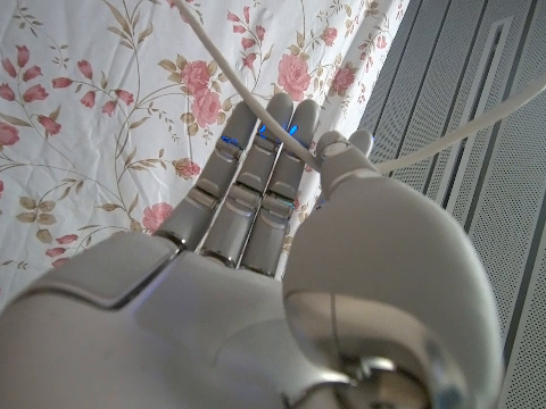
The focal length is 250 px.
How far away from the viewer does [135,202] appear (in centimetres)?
42.1

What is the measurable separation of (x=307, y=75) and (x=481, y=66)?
122.0 centimetres

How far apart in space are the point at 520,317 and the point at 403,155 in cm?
80.4

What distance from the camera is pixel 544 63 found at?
1076 mm

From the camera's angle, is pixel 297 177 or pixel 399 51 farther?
pixel 399 51

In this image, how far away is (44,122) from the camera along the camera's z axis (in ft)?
1.138

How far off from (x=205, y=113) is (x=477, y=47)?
1537 millimetres

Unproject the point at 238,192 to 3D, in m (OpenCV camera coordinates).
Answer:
(-0.016, -0.005, 0.113)

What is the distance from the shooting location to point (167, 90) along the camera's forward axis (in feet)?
1.392

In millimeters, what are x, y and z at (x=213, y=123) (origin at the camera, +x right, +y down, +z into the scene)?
(-111, -139, 472)

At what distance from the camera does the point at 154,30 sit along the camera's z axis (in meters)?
0.402

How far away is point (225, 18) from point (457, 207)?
1127 mm

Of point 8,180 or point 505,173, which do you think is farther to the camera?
point 505,173

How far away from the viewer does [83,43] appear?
0.358 metres

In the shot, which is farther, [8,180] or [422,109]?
[422,109]

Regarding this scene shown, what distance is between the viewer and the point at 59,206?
367 mm

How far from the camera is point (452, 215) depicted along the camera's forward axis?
110.1 cm

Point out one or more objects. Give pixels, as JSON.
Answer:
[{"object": "cable", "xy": [490, 114]}]
